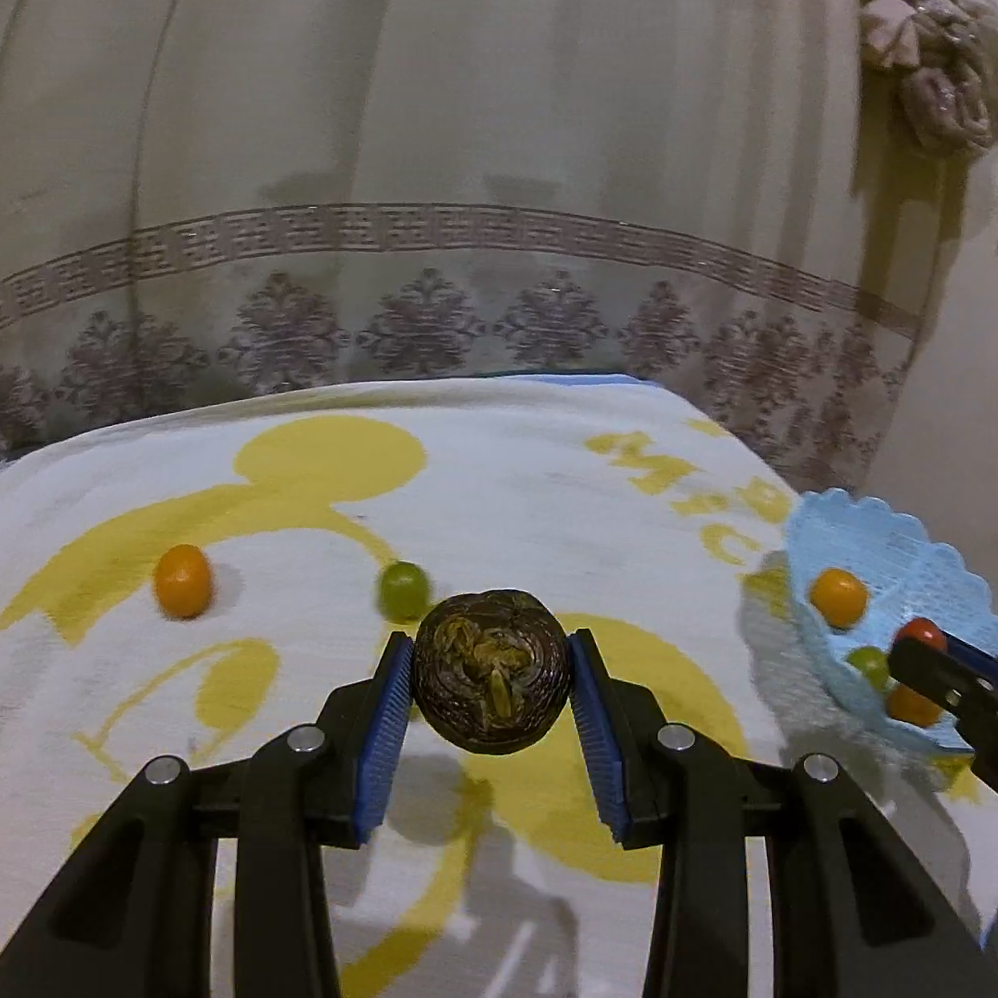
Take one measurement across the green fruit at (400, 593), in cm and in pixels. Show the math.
True size ≈ 2.9 cm
Endpoints: (377, 593), (432, 593)
Size in the image = 432 - 377 = 55 px
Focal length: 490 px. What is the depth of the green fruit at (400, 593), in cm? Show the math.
Distance from the camera = focal length · true size / size in the image = 490 · 2.9 / 55 = 25.8 cm
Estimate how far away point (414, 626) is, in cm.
25.7
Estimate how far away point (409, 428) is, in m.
0.420
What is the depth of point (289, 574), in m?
0.275
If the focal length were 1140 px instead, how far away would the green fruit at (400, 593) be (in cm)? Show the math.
Distance from the camera = focal length · true size / size in the image = 1140 · 2.9 / 55 = 60.1 cm
